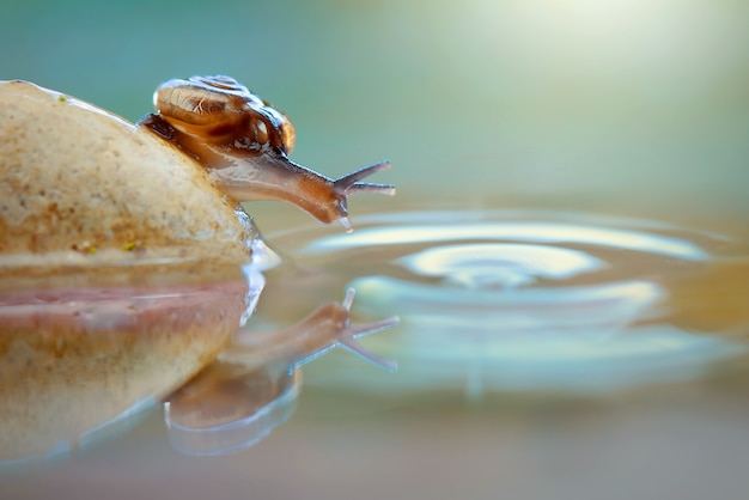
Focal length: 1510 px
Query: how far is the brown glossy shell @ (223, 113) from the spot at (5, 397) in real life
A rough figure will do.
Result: 5 cm
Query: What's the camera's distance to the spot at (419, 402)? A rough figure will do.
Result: 11 cm
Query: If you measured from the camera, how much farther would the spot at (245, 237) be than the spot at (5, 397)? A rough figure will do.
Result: 4 cm
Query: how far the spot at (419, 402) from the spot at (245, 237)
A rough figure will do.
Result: 5 cm
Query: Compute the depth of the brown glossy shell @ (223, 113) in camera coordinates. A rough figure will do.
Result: 15 cm
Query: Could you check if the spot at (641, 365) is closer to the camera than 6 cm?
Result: no
